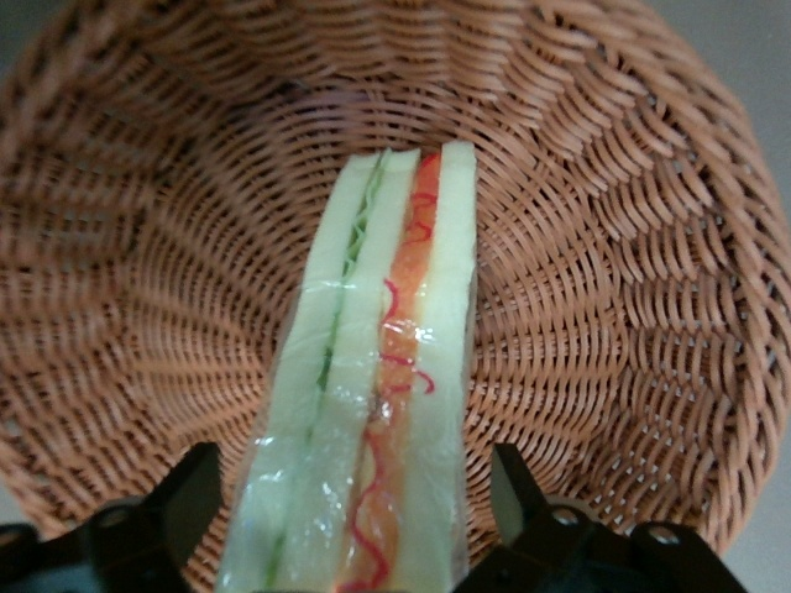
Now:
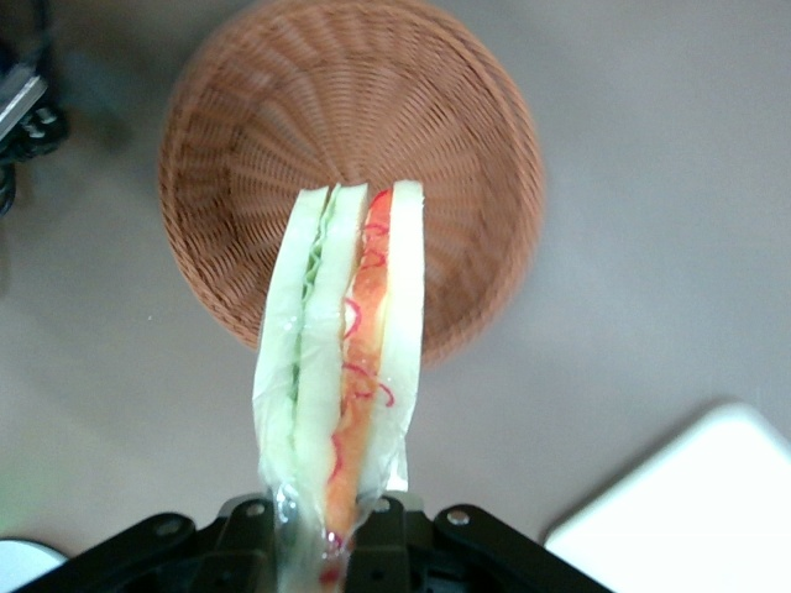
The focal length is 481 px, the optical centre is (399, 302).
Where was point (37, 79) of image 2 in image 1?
out of view
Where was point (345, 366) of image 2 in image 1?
moved
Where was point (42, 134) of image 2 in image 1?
out of view
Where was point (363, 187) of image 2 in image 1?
moved
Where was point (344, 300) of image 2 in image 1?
moved
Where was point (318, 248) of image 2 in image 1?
moved
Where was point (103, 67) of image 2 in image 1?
out of view
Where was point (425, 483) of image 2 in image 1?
out of view
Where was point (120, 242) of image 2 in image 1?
out of view
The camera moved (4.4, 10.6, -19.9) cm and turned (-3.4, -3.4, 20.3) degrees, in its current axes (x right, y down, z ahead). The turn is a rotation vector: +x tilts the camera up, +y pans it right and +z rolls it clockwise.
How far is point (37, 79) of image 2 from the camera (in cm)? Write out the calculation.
Same point in image 1: out of view, so can't triangulate
Estimated depth ≈ 33.2 cm
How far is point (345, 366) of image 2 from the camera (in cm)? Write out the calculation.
Same point in image 1: it moved, so can't triangulate
Estimated depth ≈ 12.6 cm
